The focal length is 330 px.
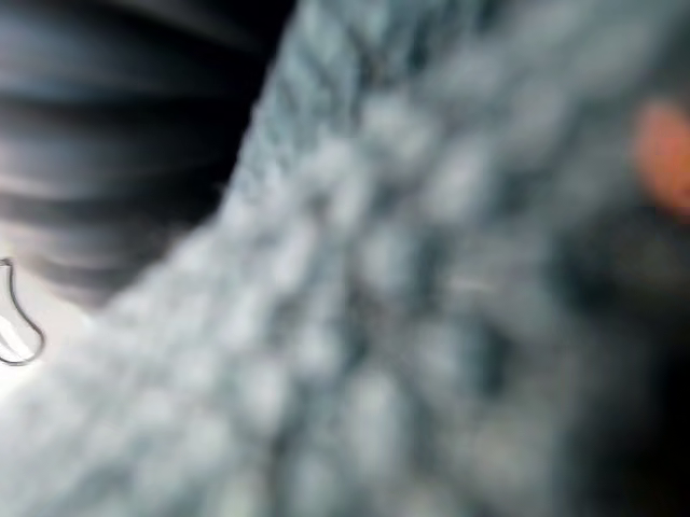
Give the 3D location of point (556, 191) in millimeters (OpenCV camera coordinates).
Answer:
(41, -15, 60)

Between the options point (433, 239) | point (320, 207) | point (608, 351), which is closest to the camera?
point (608, 351)

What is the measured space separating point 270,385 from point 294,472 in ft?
0.095

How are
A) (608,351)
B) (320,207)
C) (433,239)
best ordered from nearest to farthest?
(608,351) → (433,239) → (320,207)

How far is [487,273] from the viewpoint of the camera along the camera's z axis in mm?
62

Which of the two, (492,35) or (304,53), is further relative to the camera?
(304,53)

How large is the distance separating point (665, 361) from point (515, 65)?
0.064 metres

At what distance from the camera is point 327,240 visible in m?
0.110

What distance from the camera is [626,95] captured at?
0.058 m

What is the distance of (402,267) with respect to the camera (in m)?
0.074

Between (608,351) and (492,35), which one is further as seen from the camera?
(492,35)

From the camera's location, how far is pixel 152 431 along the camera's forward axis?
9.5 centimetres

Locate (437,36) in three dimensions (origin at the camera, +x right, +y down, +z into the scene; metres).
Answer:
(0.026, -0.062, 0.084)

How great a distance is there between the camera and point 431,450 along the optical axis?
0.061 meters

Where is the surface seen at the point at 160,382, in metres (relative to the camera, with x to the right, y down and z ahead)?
(-0.060, 0.038, 0.110)

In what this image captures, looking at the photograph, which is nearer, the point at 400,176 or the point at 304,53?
the point at 400,176

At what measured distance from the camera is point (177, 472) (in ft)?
0.272

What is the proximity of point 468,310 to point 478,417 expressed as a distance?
19 mm

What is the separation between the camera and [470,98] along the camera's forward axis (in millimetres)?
76

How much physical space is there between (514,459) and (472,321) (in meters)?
0.022

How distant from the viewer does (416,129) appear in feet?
0.269

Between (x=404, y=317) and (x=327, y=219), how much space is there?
38mm
